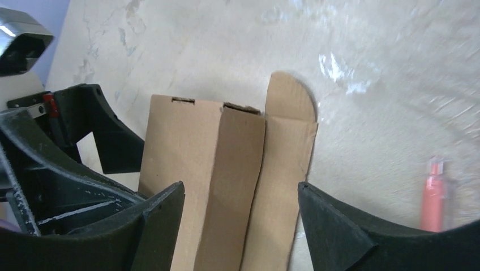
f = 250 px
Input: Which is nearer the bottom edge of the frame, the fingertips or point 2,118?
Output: The fingertips are closer to the bottom edge than point 2,118.
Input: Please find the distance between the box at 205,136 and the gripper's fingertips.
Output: Around 5.2 cm, I'd say.
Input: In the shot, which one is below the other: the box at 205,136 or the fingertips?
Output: In the shot, the fingertips are below the box at 205,136.
